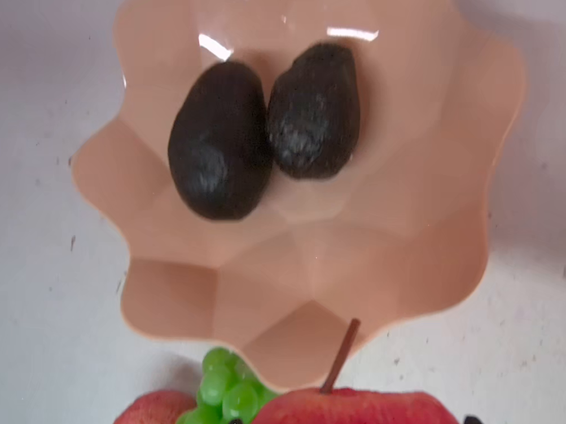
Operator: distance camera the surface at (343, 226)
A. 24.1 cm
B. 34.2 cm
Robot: A.
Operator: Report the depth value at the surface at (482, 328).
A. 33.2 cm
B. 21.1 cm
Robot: B.
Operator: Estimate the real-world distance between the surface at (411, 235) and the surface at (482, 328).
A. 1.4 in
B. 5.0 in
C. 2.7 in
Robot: C.
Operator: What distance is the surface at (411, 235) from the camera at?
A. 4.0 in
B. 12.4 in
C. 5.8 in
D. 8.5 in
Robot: D.
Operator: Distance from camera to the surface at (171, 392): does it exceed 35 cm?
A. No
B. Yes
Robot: A.
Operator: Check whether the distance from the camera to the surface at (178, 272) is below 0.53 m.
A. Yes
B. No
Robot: A.
